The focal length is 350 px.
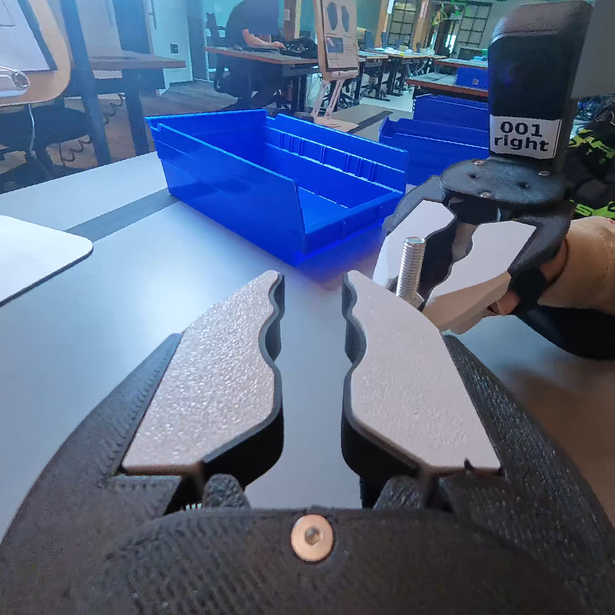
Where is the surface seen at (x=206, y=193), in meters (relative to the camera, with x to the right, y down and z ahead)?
(-0.130, -0.148, 0.451)

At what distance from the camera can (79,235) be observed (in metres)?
0.408

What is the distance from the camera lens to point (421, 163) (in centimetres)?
70.4

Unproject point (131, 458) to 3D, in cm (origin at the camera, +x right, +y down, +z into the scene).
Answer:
(-3.2, 2.8, 6.5)

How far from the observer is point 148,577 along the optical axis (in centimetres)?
4.7

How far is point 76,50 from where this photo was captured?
56.5cm

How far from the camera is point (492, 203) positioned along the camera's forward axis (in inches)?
8.03

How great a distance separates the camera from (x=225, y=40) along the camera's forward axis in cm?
350.4

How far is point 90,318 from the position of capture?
305mm

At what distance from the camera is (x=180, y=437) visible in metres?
0.069

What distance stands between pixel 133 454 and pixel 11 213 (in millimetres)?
515

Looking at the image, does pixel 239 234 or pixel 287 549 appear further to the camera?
pixel 239 234

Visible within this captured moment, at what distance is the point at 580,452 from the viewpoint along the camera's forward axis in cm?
24.5

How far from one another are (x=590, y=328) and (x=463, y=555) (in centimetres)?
37.8

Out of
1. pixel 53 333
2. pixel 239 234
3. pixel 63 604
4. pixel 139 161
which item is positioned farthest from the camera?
pixel 139 161

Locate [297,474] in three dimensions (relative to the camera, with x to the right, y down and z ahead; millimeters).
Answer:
(-6, 102, 217)

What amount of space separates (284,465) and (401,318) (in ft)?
0.520

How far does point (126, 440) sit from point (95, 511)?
0.013 meters

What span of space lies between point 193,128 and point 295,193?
28.3cm

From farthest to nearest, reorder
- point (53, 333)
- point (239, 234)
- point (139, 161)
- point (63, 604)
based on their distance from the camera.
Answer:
point (139, 161)
point (239, 234)
point (53, 333)
point (63, 604)

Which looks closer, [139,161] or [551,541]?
[551,541]

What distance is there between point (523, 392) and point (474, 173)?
0.180 meters

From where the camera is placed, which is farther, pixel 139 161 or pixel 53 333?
pixel 139 161
